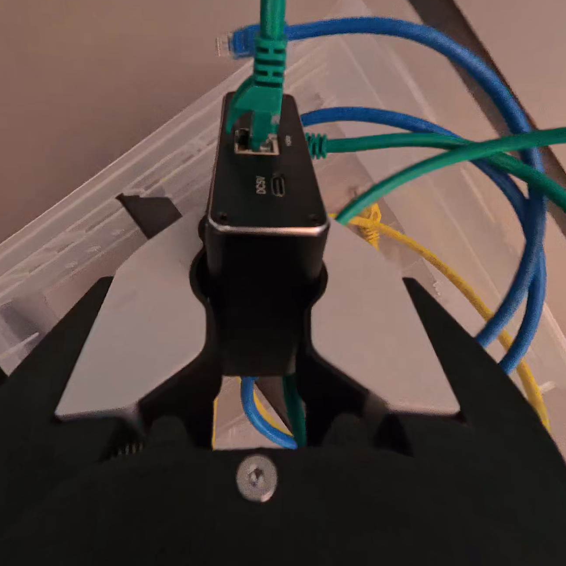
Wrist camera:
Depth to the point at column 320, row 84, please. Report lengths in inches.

7.7

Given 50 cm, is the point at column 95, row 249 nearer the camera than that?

yep

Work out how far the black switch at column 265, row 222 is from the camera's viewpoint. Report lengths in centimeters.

7.8

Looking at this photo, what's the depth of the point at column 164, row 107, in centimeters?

23.3

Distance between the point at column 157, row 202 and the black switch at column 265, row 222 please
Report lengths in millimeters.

154

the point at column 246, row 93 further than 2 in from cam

yep

